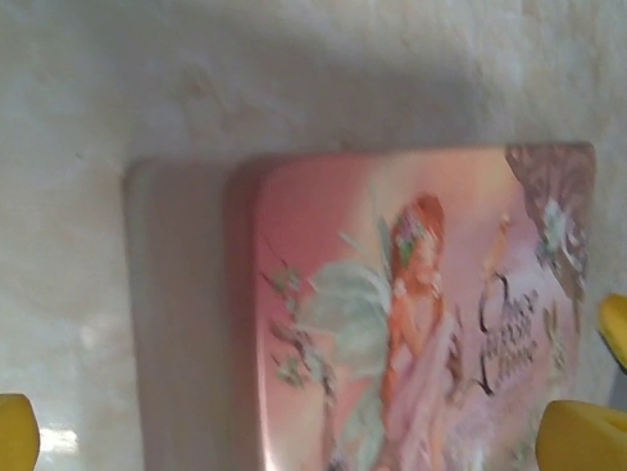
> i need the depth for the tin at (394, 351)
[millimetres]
178 mm
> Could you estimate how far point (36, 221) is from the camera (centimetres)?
16.8 cm
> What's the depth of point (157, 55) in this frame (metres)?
0.191 m
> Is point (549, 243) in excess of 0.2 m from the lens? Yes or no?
yes
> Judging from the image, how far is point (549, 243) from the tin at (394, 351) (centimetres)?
12.8 cm
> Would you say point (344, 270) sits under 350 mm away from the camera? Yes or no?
yes
